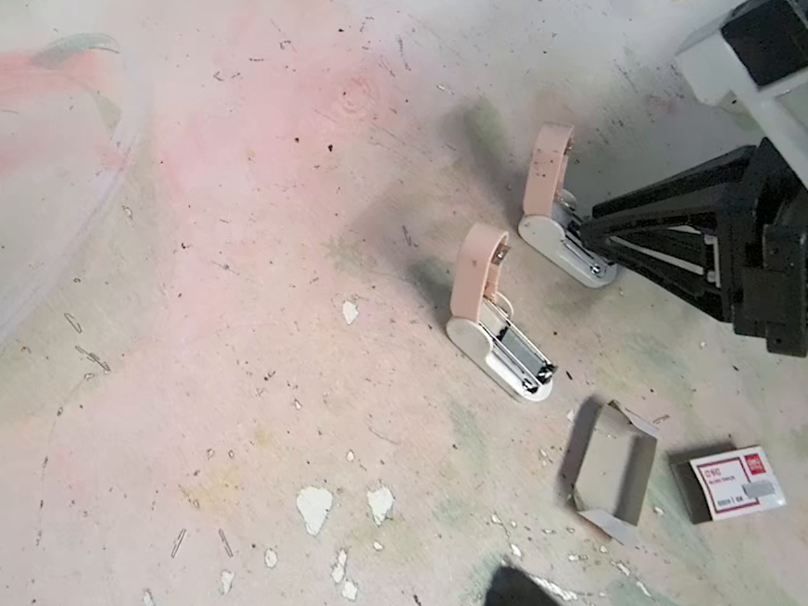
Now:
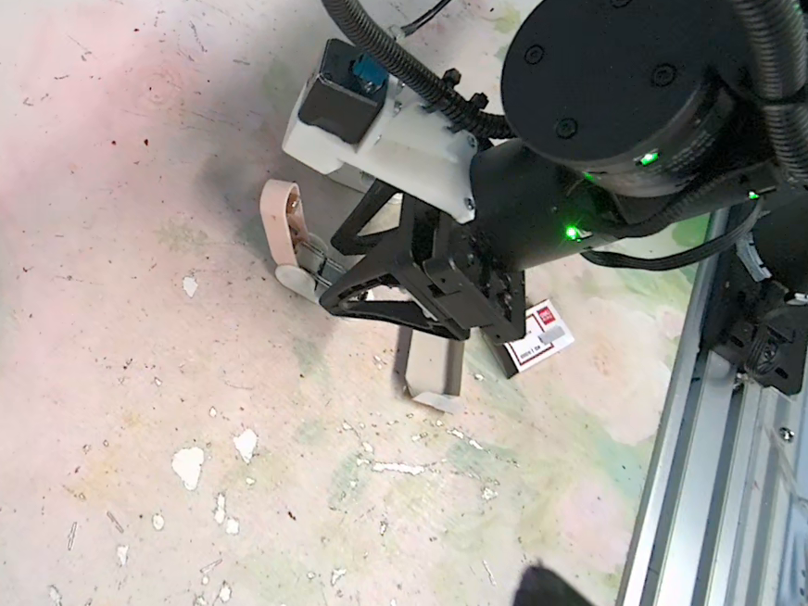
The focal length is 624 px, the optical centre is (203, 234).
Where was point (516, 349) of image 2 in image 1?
[713, 493]
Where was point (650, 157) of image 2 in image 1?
moved
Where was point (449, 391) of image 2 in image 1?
[622, 516]
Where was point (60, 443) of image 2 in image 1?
[185, 439]
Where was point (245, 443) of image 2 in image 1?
[379, 501]
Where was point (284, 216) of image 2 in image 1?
[486, 264]
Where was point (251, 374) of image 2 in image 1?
[398, 428]
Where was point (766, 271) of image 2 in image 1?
out of view
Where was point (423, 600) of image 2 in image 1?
out of view
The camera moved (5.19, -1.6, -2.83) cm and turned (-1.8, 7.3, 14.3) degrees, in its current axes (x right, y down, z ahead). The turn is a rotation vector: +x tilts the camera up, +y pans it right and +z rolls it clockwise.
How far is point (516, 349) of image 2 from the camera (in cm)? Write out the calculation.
In image 1: (713, 493)
Lens distortion: small, but non-square pixels can throw off triangulation
Depth by eye ≈ 40.4 cm
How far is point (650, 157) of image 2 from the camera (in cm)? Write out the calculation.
In image 1: it moved, so can't triangulate
Depth by eye ≈ 18.2 cm
